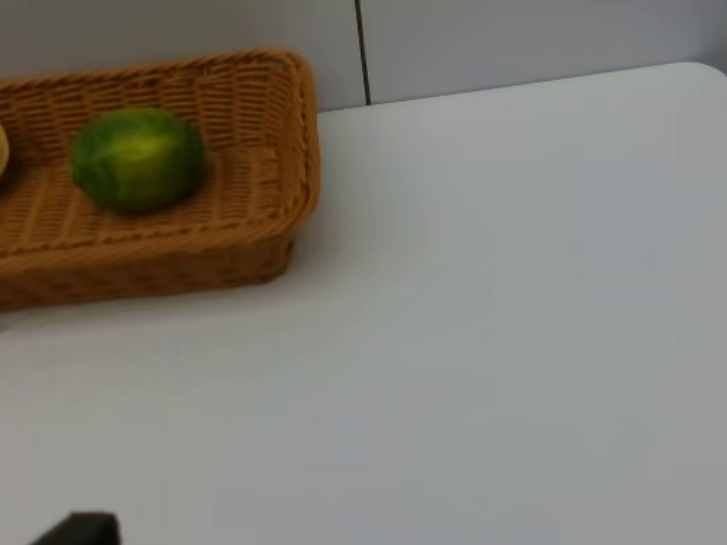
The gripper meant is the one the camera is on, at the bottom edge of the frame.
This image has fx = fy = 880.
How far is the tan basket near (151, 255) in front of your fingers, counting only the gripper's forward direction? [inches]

Around 14.5 inches

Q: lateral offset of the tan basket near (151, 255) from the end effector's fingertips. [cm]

Left 12.9 centimeters

